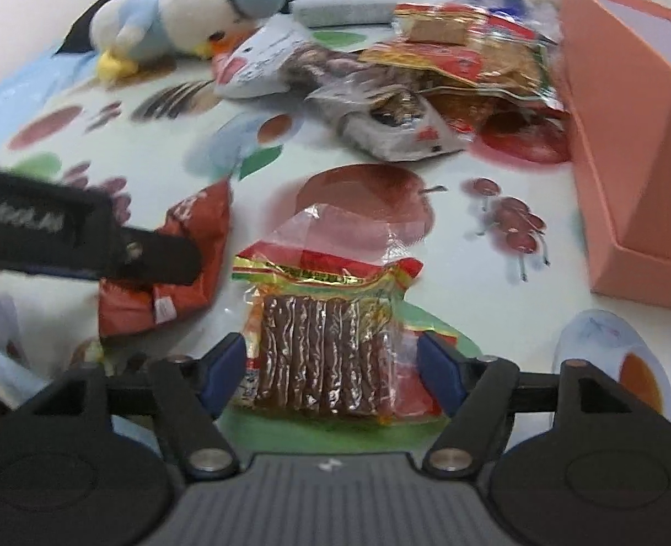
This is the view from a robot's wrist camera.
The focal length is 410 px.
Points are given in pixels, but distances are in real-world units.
Prompt: I'm wondering how far the spot at (568, 153) is from the spot at (527, 105). Reply in plain English.
Response: The spot at (527, 105) and the spot at (568, 153) sit about 4.9 cm from each other.

Prompt: Estimate depth: the jerky packet at (325, 344). Reply in plain English. It may not be in the frame, in which case answer "NOT_FOUND".
Response: Measured from the camera, the jerky packet at (325, 344) is 14.2 cm away.

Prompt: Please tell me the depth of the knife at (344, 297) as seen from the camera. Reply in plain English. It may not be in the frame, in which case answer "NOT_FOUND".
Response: NOT_FOUND

